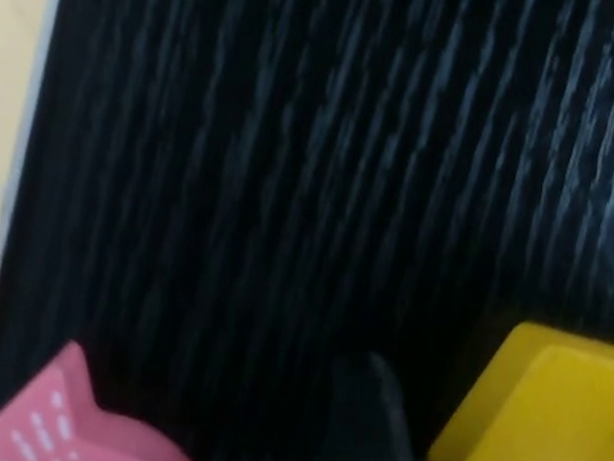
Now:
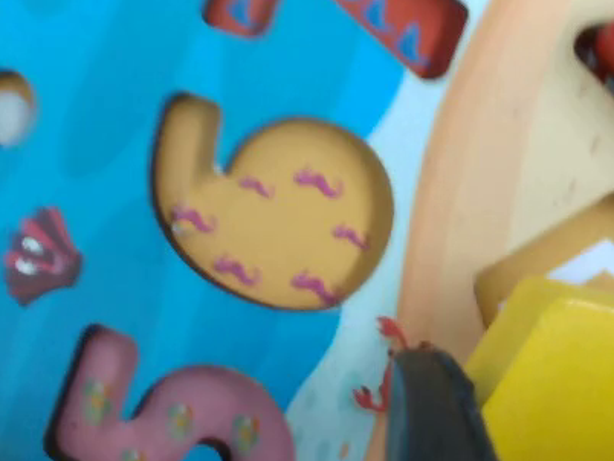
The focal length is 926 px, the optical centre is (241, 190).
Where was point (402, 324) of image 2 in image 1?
out of view
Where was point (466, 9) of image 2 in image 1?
out of view
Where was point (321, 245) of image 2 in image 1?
out of view
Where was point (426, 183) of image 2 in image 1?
out of view
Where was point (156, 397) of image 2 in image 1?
out of view
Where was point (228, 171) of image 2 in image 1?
out of view
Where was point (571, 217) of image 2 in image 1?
out of view
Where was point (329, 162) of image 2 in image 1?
out of view
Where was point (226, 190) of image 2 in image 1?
out of view
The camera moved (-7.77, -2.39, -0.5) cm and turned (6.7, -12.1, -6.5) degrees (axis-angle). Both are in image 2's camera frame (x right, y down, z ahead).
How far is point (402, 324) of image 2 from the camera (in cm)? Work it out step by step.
Same point in image 1: out of view, so can't triangulate
Depth by eye ≈ 13.1 cm
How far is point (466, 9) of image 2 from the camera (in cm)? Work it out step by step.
Same point in image 1: out of view, so can't triangulate
Depth by eye ≈ 13.1 cm
